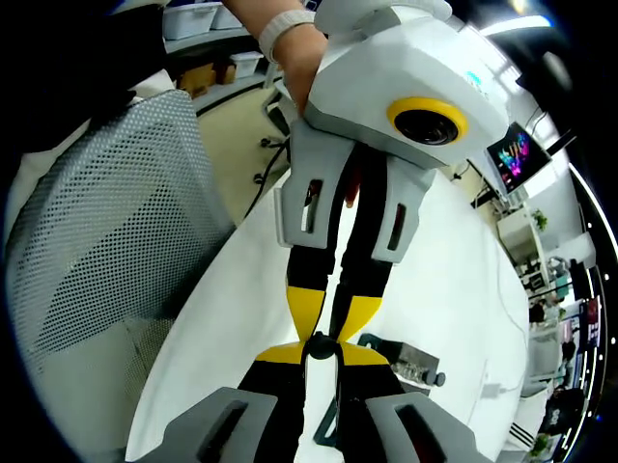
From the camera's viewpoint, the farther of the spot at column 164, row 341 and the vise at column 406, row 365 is the vise at column 406, row 365.
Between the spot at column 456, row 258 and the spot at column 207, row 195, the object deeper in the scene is the spot at column 456, row 258.
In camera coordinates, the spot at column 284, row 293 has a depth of 21 cm.
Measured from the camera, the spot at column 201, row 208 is 17 cm away.
